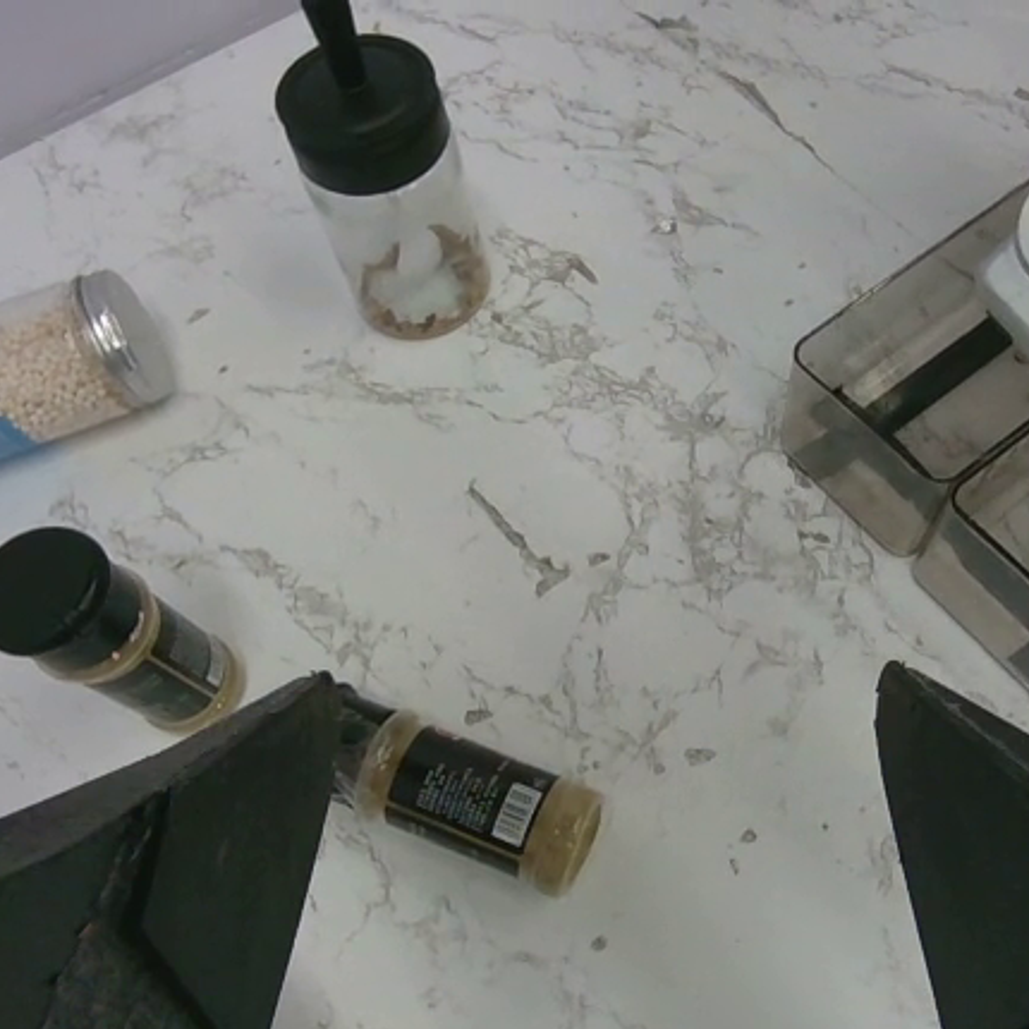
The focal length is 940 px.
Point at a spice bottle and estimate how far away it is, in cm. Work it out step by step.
Pixel: (56, 604)
Endpoints: (86, 684), (137, 578)
Span in pixels = sqrt((137 - 86)^2 + (684 - 578)^2) = 118 px
Physical span: about 3.6 cm
Depth = focal length * physical span / span in pixels = 940 * 3.6 / 118 = 28.7 cm
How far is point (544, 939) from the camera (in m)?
0.32
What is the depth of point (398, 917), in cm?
32.9
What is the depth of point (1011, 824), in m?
0.10
